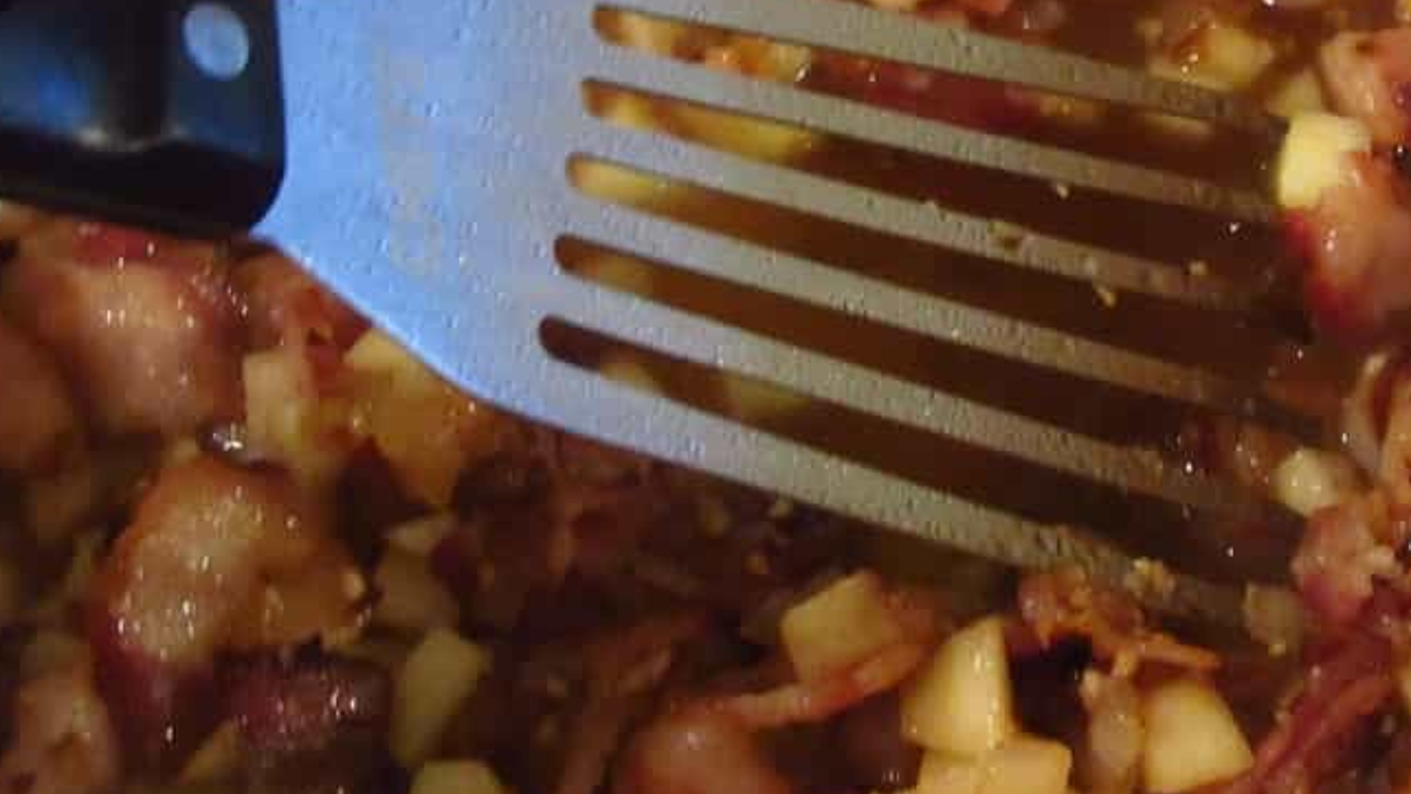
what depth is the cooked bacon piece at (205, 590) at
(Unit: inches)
Estimated at 15.5 in.
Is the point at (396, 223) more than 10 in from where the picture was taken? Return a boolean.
True
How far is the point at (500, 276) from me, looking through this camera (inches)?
Roughly 14.8 in.
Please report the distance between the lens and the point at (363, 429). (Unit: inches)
Depth: 16.4 in.
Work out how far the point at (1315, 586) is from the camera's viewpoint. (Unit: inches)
Approximately 15.7 in.
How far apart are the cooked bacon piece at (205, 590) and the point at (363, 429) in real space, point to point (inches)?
approx 1.2 in
